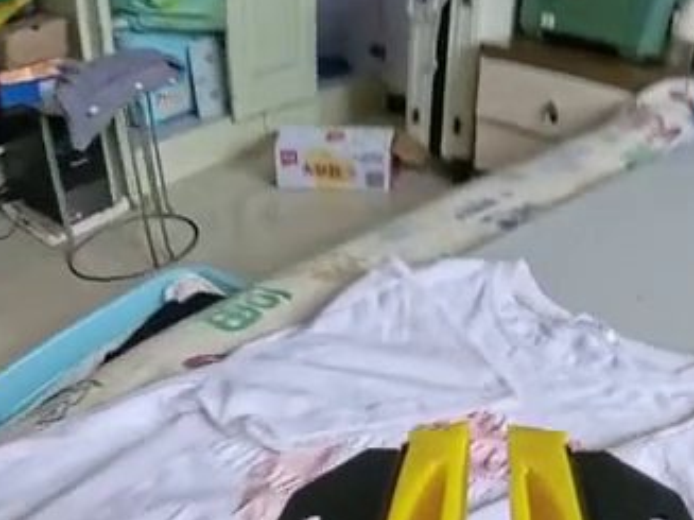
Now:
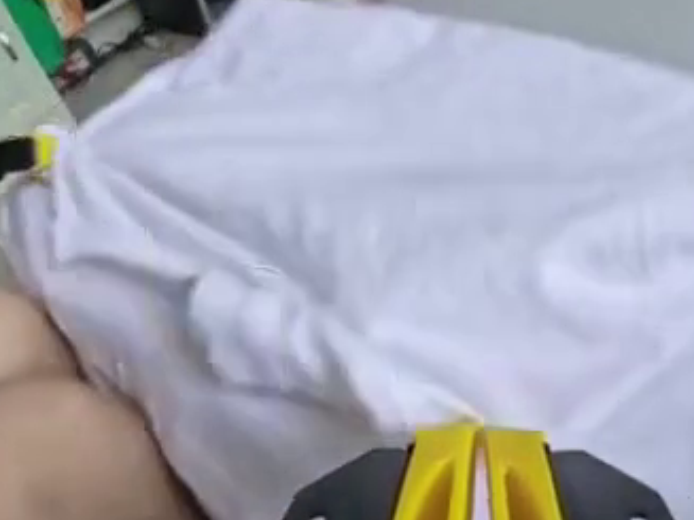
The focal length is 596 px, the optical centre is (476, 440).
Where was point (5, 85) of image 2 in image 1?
out of view
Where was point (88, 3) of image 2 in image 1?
out of view
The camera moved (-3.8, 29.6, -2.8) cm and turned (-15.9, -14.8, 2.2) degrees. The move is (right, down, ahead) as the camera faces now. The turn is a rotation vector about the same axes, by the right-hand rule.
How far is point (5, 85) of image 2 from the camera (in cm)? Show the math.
Match in image 1: out of view, so can't triangulate
Depth by eye ~ 141.0 cm
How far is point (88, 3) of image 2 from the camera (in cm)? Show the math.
Match in image 1: out of view, so can't triangulate
Depth by eye ~ 168.8 cm
